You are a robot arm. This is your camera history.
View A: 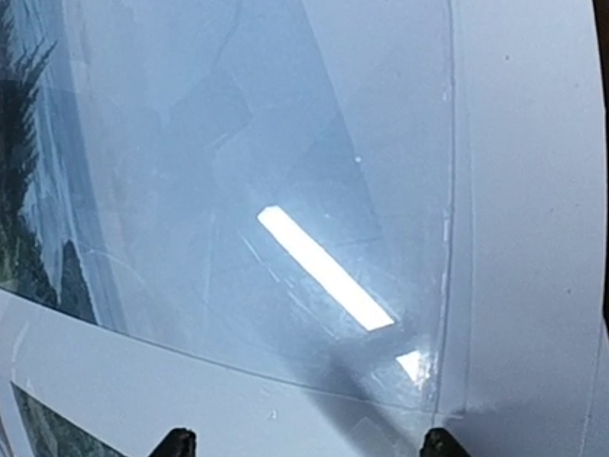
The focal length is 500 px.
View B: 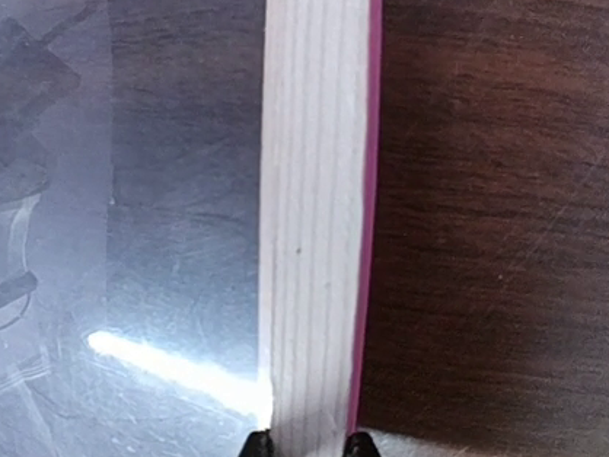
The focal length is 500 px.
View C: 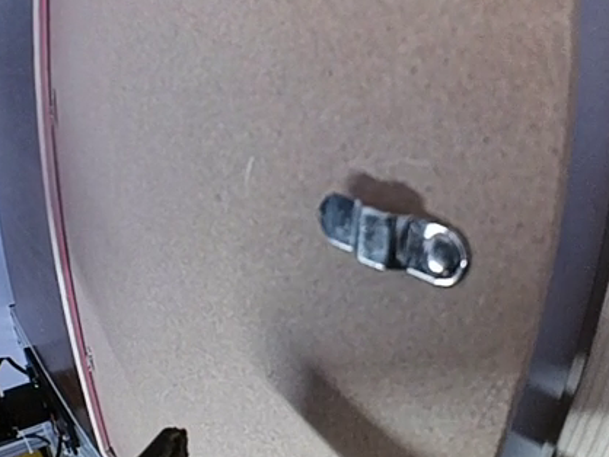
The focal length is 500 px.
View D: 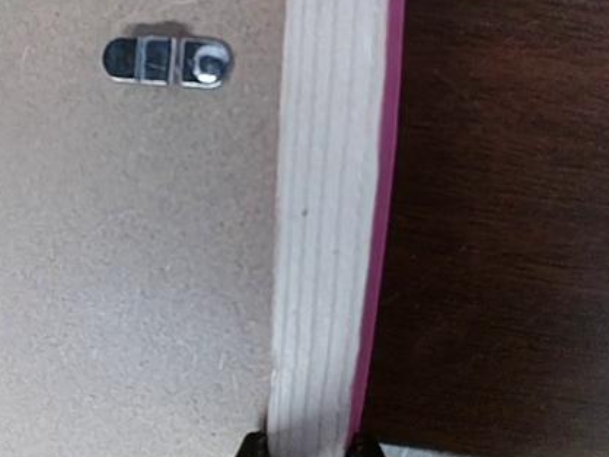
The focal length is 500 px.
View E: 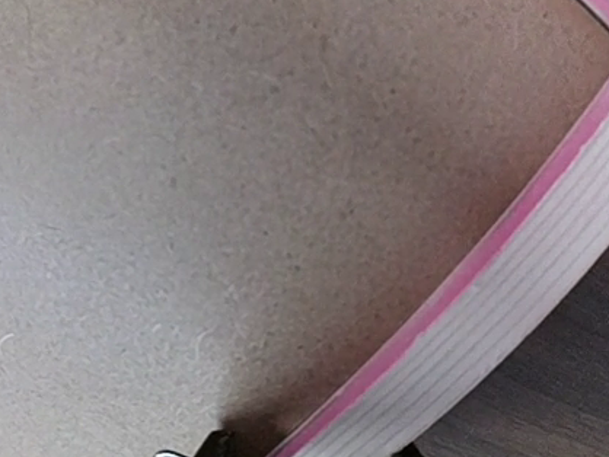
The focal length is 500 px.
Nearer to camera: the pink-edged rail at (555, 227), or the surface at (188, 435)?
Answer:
the pink-edged rail at (555, 227)
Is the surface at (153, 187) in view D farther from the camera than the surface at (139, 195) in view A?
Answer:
no
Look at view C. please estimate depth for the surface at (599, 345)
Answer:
8 cm
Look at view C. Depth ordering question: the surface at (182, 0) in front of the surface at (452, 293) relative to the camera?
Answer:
no
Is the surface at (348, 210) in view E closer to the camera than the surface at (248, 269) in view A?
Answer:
yes
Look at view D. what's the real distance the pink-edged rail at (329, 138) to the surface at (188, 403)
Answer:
7 cm
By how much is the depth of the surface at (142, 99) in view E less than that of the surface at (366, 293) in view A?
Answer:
2 cm
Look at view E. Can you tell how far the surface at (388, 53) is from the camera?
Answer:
7 cm
